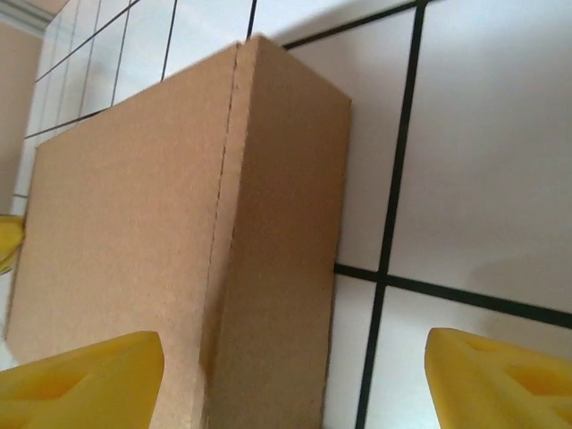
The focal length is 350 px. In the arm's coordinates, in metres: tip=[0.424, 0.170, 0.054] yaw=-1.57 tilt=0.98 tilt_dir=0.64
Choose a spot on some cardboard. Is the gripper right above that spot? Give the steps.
Cardboard: pixel (183, 219)
Going straight down, the gripper lands at: (370, 339)
Offset right in the picture: about -0.034 m
Offset up in the picture: about 0.040 m
Picture right, in the arm's axes = (cos(yaw), sin(yaw)) = (cos(-1.57), sin(-1.57)) = (0.001, -1.000)
Picture up, in the arm's axes = (-sin(yaw), cos(yaw)) = (1.000, 0.001)
Move = offset right * picture right + offset up * picture up = -0.034 * (0.001, -1.000) + 0.040 * (1.000, 0.001) = (0.040, 0.034) m
Target = tip + move = (0.424, 0.170) + (0.040, 0.034) = (0.464, 0.204) m
Length of the move = sqrt(0.040^2 + 0.034^2) = 0.052 m
Lined up (within 0.02 m)? 0.052 >= 0.02, so no
